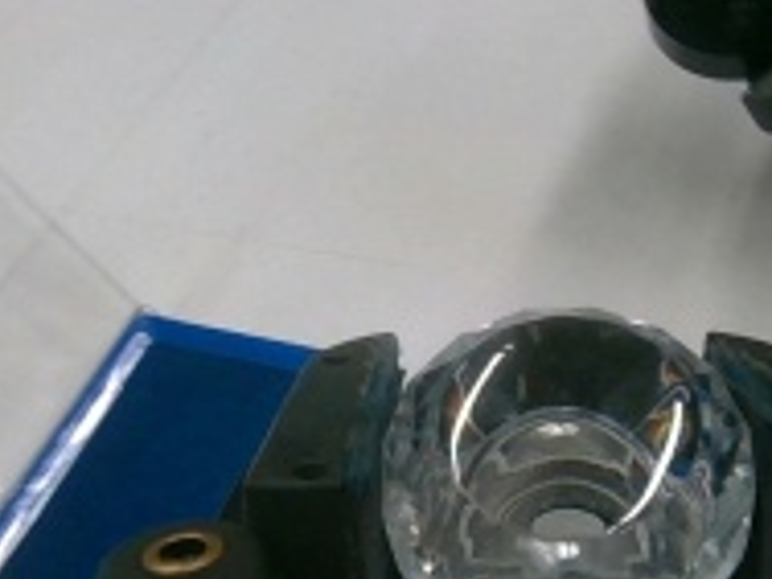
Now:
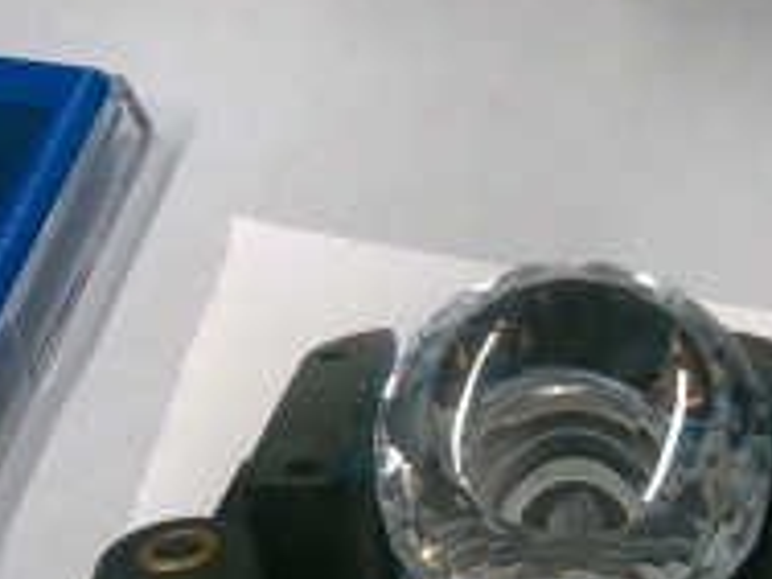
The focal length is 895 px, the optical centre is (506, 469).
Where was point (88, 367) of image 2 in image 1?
hidden
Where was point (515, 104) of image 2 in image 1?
hidden
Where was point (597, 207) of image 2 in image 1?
hidden
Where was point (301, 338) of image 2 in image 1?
hidden
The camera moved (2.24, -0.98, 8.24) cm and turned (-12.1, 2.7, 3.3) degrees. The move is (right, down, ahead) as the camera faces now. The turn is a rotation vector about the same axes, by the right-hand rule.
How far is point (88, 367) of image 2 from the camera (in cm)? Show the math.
In image 1: hidden, so can't triangulate
Estimated depth ≈ 15.3 cm
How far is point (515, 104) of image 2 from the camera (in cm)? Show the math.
In image 1: hidden, so can't triangulate
Estimated depth ≈ 16.6 cm
